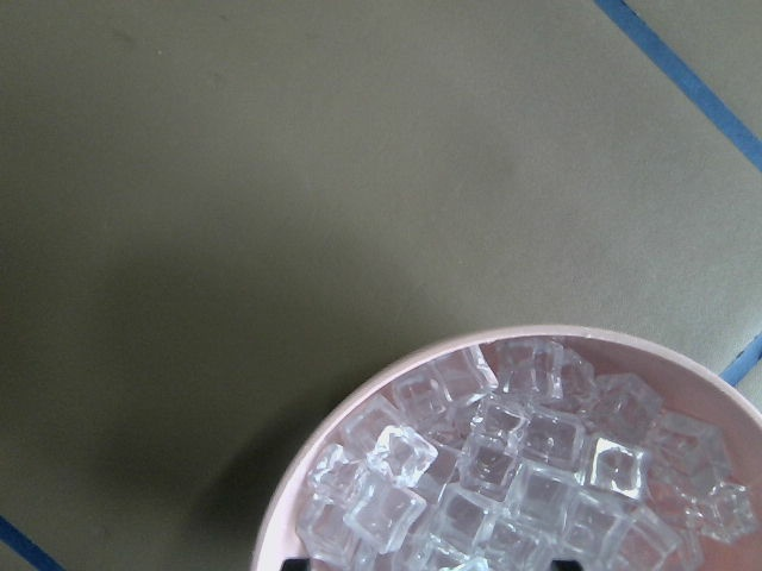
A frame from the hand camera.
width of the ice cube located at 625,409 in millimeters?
approximately 24 mm

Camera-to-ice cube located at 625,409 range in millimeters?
approximately 230 mm

